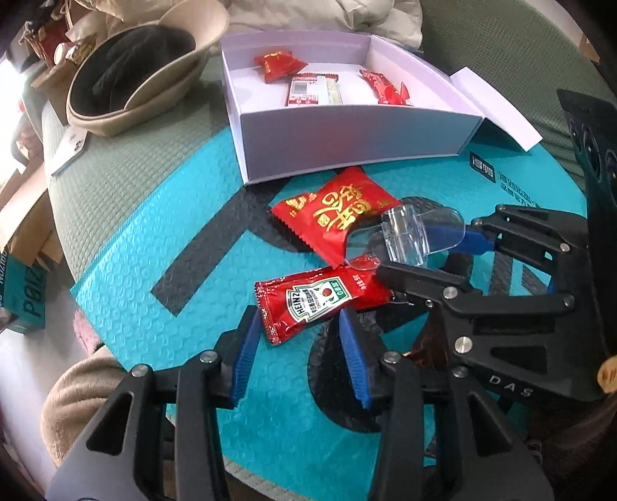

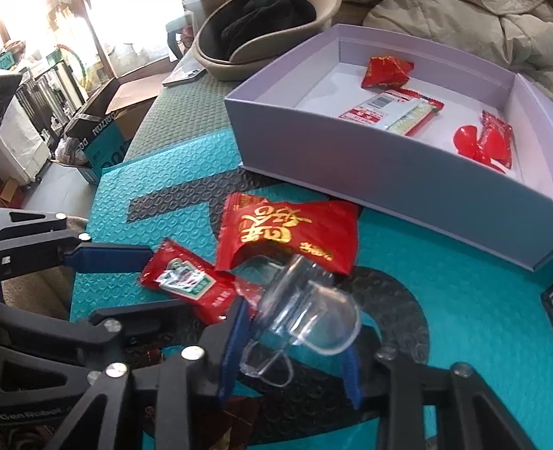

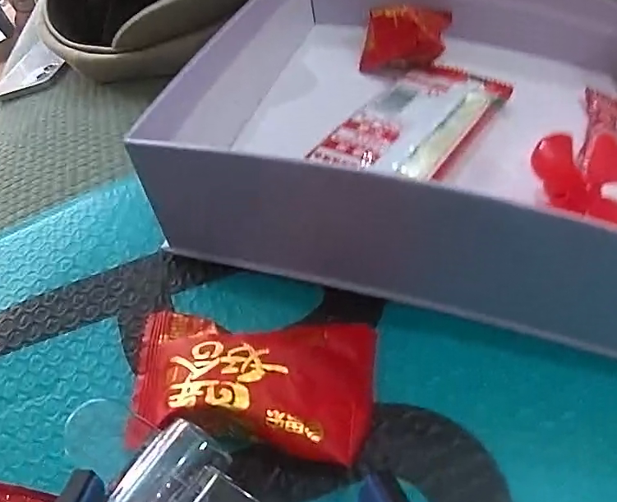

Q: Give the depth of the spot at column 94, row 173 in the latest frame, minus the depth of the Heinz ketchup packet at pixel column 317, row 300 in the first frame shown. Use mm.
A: 138
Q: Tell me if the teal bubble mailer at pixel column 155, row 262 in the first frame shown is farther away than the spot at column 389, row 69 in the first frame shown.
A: no
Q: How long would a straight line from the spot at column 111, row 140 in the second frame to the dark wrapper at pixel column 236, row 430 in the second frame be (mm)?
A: 1026
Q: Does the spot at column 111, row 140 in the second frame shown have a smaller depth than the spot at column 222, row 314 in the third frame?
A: no
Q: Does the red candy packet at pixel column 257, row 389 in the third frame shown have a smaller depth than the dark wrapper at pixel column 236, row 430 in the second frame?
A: no
